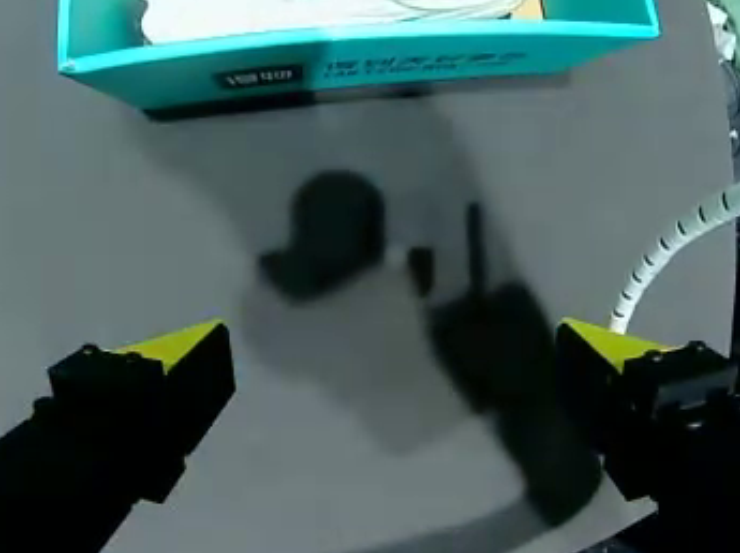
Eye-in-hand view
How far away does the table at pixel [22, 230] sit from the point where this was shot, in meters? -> 0.316m
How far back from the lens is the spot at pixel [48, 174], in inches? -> 12.2in
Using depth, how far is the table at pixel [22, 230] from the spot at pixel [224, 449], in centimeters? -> 26.2cm
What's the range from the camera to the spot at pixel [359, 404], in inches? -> 15.5in
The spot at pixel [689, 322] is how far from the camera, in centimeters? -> 44.9cm
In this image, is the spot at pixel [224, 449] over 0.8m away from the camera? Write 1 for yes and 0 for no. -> 0
